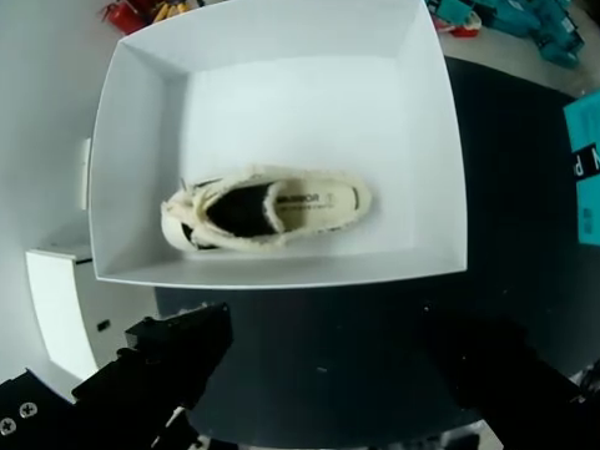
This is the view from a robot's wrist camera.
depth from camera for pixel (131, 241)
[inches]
11.4 inches
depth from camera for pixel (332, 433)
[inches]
13.9 inches
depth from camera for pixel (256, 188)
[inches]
11.7 inches
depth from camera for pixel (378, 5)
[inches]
8.2 inches
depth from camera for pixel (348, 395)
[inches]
13.7 inches
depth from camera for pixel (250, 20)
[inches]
9.4 inches
